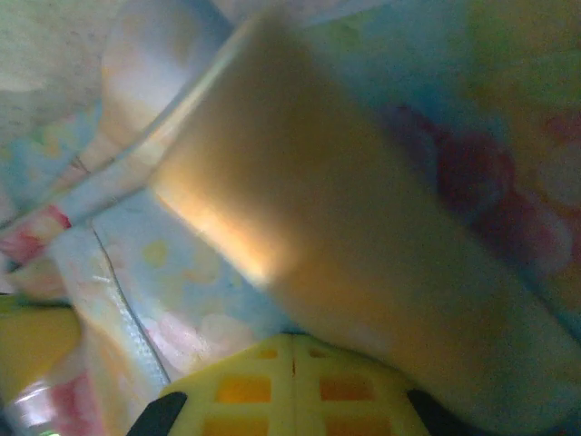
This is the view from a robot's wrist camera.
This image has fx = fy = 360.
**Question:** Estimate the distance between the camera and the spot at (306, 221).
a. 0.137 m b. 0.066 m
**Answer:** b.

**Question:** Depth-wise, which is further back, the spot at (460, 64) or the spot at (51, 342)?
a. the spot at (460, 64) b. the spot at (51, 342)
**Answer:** b.

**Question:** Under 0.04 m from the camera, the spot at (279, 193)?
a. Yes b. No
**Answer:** b.

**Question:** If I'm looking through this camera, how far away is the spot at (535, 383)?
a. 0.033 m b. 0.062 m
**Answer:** b.

